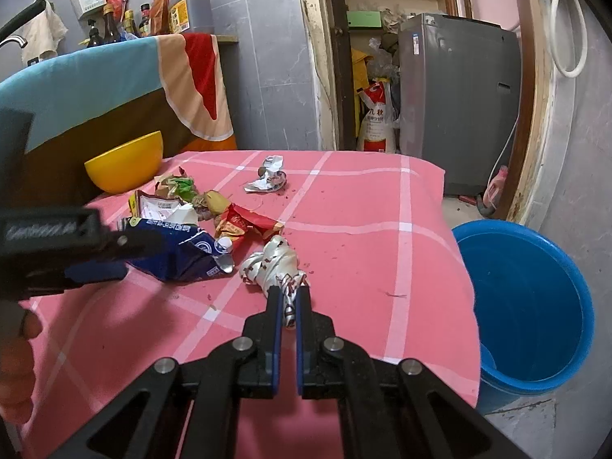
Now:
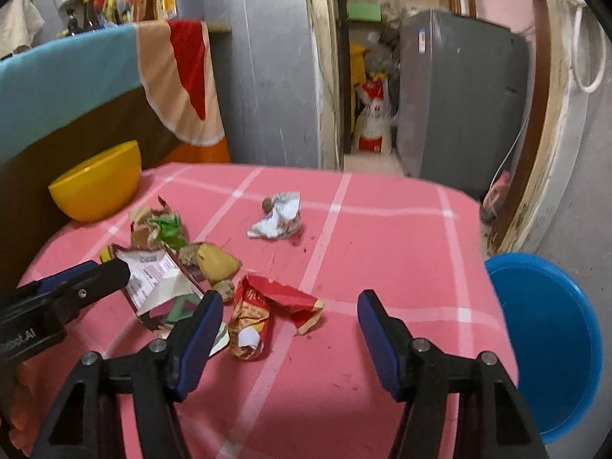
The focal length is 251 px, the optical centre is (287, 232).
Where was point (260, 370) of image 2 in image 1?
[242, 263]
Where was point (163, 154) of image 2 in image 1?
[180, 146]
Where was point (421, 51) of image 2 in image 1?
[416, 54]
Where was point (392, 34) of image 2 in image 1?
[392, 40]
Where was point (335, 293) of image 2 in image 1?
[305, 219]
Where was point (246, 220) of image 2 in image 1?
[245, 183]
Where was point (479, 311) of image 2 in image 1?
[421, 227]
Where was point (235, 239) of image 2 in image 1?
[236, 194]
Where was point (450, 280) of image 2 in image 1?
[396, 207]
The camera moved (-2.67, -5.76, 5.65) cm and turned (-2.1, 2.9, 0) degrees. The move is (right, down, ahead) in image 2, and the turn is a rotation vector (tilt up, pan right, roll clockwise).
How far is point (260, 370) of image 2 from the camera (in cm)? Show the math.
Match in image 1: (242, 263)
Lens distortion: too large to triangulate
Depth ≈ 11.8 cm
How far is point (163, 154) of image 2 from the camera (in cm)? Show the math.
Match in image 1: (180, 146)
Lens distortion: too large to triangulate
Depth ≈ 40.5 cm
